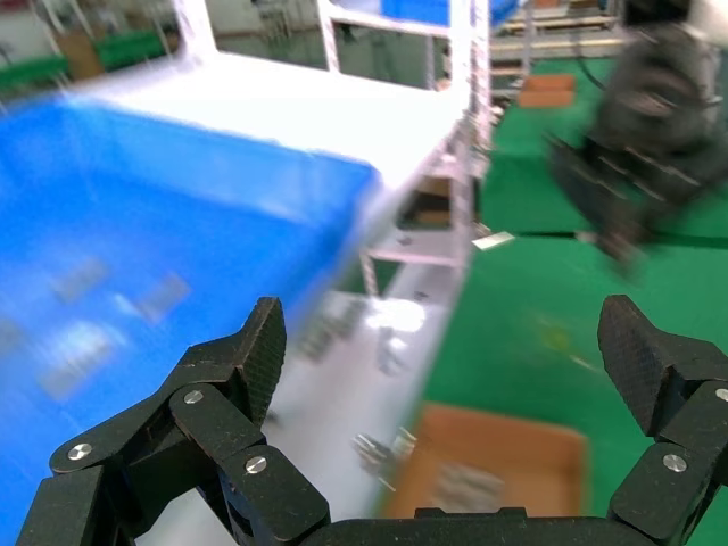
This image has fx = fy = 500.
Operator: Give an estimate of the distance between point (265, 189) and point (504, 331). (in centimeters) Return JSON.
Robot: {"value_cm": 43.6}
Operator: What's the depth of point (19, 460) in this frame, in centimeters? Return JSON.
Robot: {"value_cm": 28.8}
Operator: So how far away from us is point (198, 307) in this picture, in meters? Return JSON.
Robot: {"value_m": 0.393}
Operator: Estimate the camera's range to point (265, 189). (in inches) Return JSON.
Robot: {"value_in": 18.9}
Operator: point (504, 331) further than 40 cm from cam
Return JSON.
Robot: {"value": true}
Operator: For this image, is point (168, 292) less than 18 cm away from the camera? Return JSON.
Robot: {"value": false}
